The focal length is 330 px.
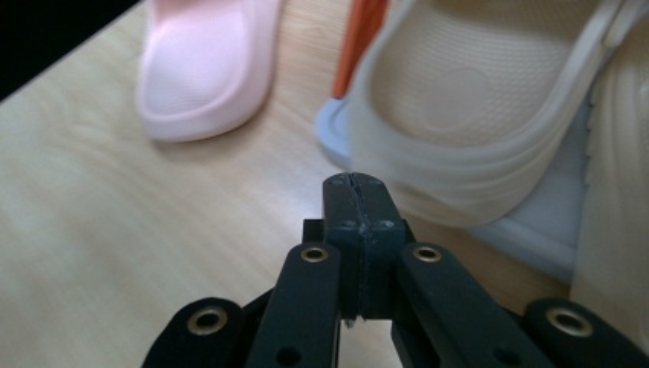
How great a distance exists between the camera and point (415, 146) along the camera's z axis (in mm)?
108

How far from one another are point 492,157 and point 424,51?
59mm

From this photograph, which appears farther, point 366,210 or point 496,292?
point 496,292

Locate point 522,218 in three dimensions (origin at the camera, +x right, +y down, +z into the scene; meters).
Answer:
(0.085, 0.014, 0.141)

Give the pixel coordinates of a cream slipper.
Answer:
(475,114)

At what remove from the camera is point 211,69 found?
0.203 metres

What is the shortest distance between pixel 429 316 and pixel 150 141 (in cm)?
22.2

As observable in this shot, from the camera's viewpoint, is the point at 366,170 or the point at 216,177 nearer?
the point at 366,170

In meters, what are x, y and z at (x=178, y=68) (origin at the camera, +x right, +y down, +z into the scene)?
(-0.091, -0.074, 0.209)

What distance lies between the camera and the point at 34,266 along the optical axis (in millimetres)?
192

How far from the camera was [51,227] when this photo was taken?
204mm

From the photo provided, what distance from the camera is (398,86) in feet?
0.429

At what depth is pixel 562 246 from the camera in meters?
0.133

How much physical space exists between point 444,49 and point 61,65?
33.3 centimetres

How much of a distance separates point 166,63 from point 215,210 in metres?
0.106

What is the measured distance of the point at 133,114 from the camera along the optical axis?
0.799 ft

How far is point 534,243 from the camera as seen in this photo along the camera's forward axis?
13.6cm

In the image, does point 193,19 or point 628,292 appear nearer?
point 628,292
